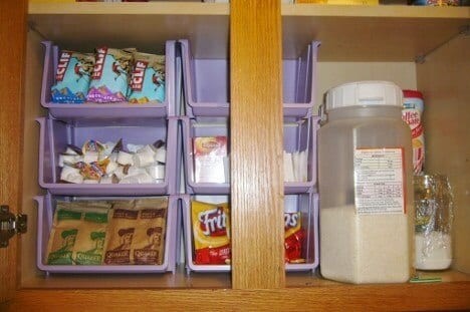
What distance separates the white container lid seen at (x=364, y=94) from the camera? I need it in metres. ~0.922 metres.
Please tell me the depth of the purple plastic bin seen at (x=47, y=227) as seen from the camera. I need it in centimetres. ~96.9 centimetres.
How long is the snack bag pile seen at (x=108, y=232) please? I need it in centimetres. ~18.0 centimetres.
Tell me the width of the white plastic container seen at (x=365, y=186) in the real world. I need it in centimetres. ~13.0 centimetres.
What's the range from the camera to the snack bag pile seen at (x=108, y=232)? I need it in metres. ~0.979 metres.
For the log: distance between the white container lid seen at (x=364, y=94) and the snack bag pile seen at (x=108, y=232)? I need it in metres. ~0.444 metres.
